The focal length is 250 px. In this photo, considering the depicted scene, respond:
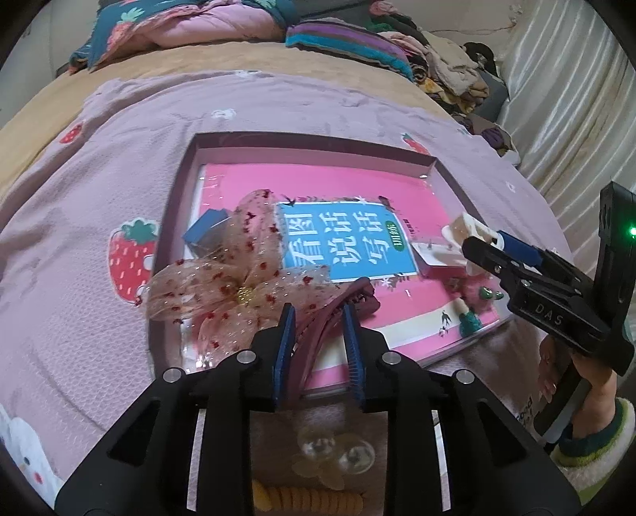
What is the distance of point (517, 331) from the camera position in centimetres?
20.1

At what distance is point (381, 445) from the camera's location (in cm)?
12.2

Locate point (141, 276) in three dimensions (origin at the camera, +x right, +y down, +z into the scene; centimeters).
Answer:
(-13.1, 1.7, 14.8)

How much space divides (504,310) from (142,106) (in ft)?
1.844

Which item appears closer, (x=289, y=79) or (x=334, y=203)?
(x=334, y=203)

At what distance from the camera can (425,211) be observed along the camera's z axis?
0.888 feet

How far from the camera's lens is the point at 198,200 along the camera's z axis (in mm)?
200

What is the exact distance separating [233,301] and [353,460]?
11.3 centimetres

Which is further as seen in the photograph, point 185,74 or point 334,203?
point 185,74

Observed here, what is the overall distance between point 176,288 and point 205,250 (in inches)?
1.08

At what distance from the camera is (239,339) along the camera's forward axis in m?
0.116

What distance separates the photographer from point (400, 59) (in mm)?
833

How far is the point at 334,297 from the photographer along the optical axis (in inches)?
5.39

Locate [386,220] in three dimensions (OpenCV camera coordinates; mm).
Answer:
(68, -33, 236)

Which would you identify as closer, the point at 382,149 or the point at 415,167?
the point at 382,149

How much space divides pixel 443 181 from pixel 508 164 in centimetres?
49.0

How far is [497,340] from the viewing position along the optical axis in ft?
0.620
